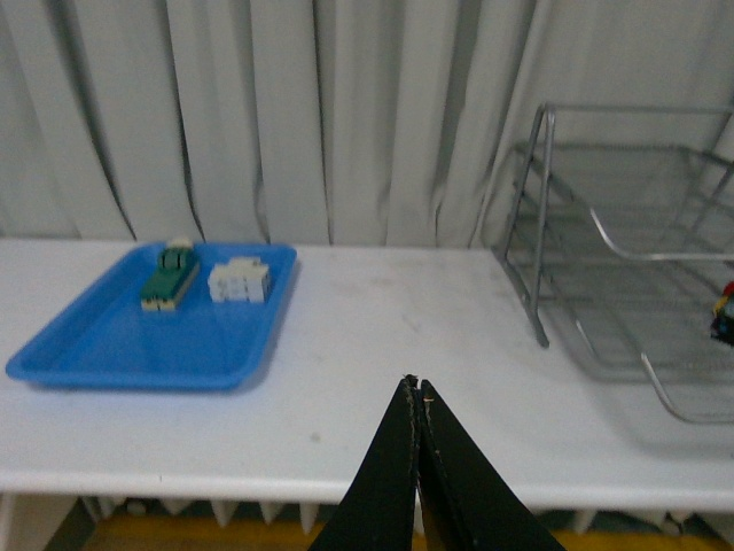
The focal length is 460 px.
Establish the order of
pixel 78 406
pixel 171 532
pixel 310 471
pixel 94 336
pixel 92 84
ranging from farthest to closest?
pixel 171 532 > pixel 92 84 > pixel 94 336 > pixel 78 406 > pixel 310 471

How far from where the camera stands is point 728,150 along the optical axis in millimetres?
641

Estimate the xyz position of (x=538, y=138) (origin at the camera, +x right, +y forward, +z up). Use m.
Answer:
(0.239, 0.633, 0.200)

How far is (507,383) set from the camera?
505 millimetres

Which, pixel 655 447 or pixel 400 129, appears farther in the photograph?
pixel 400 129

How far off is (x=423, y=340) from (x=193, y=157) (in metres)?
0.446

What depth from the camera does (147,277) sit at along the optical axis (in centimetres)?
68.8

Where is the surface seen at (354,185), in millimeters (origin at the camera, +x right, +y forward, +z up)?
(-19, 726, 153)

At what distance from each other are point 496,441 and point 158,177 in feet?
2.041

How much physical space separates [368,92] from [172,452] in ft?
1.695

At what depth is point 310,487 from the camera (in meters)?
0.388

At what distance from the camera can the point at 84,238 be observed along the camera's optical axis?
792 millimetres

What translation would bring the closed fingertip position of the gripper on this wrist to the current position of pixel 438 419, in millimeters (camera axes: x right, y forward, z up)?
(4, -18, -4)

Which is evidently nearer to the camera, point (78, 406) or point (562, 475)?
point (562, 475)

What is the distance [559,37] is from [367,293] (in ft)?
1.384

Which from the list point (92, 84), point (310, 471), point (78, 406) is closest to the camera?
point (310, 471)

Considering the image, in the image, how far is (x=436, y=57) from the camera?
60.4 cm

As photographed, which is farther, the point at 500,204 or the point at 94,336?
the point at 500,204

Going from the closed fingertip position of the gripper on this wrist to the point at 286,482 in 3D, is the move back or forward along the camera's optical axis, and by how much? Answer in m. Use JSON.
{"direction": "forward", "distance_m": 0.290}

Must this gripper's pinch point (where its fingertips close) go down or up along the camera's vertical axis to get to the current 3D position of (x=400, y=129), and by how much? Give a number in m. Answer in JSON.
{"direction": "up", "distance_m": 0.243}

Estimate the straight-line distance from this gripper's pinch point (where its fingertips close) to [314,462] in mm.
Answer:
344

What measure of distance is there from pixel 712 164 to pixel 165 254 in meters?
0.796

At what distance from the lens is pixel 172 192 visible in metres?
0.735

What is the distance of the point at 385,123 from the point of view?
2.218 ft

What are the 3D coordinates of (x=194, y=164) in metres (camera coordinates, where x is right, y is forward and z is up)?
(-0.267, 0.706, 0.182)

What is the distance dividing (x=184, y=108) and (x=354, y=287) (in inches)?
14.08

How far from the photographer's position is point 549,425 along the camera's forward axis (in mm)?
453
